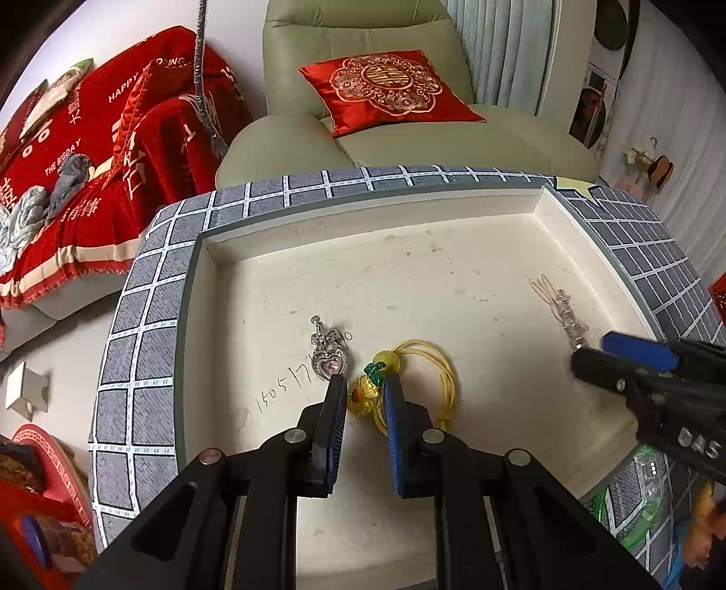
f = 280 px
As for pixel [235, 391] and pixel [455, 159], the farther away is pixel [455, 159].
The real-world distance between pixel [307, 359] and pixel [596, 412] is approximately 179mm.
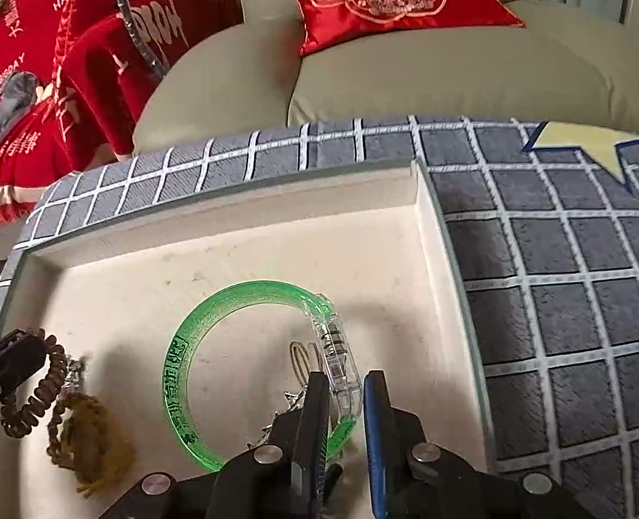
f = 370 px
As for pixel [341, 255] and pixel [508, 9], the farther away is pixel [508, 9].
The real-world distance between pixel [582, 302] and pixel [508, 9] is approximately 660mm.
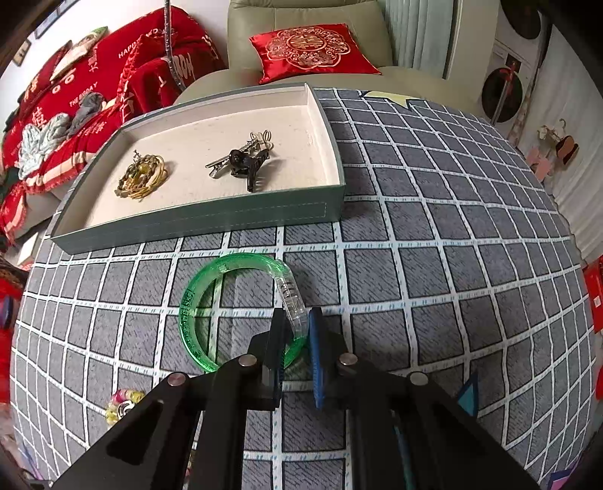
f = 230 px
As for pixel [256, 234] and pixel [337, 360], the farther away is pixel [256, 234].
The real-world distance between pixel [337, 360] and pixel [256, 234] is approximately 107mm.
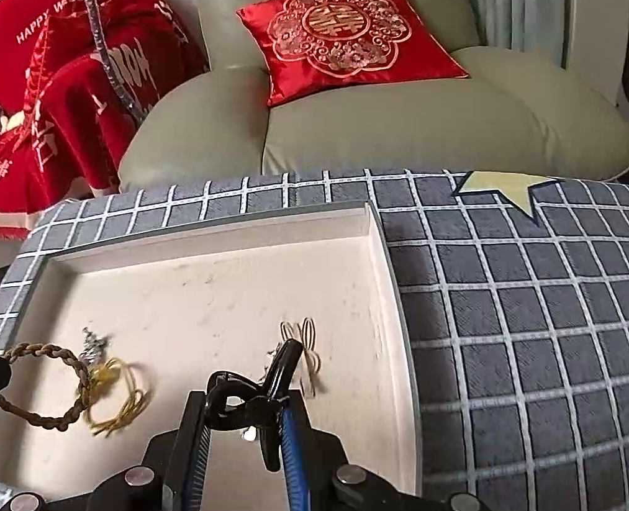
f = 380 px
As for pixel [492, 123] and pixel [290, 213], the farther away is pixel [492, 123].
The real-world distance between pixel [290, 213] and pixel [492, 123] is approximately 469mm.
